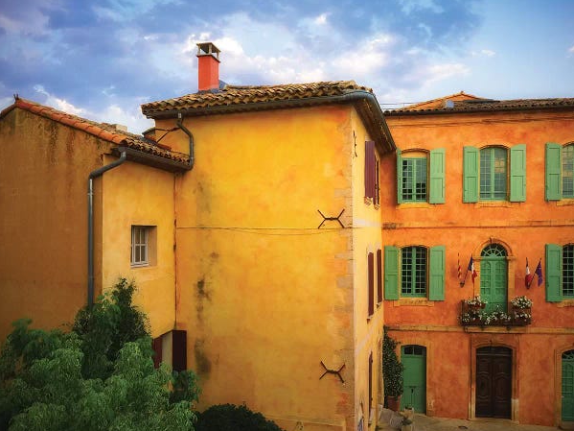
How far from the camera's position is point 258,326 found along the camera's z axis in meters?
9.33

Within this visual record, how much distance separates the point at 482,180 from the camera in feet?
48.2

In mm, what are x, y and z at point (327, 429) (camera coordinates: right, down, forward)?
(866, 4584, 8698)

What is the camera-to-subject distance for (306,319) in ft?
29.6

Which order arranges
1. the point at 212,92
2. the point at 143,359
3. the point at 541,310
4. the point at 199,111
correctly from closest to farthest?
the point at 143,359 → the point at 199,111 → the point at 212,92 → the point at 541,310

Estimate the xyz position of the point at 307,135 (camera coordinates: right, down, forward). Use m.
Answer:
(0.45, -1.76, 9.09)

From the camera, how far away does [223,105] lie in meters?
9.36

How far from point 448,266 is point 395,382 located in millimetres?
4513

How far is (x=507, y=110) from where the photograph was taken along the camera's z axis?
14.2 meters

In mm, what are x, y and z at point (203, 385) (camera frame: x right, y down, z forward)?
(-1982, 4041, 9732)

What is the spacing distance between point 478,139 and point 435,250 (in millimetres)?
4227

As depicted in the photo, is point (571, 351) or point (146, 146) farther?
point (571, 351)

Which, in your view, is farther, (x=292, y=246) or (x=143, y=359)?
(x=292, y=246)

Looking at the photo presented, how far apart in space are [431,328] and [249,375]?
7.99 meters

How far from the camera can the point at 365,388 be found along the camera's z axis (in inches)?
410

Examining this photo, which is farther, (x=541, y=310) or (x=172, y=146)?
(x=541, y=310)

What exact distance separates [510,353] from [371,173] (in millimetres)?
9179

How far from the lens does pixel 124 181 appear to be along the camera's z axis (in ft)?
26.9

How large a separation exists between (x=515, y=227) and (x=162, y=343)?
1220cm

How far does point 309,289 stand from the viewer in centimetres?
903

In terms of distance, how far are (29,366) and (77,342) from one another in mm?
645

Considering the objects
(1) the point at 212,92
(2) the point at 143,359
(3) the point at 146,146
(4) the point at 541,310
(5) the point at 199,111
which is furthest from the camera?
(4) the point at 541,310

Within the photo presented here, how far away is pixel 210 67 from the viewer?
12.0 metres
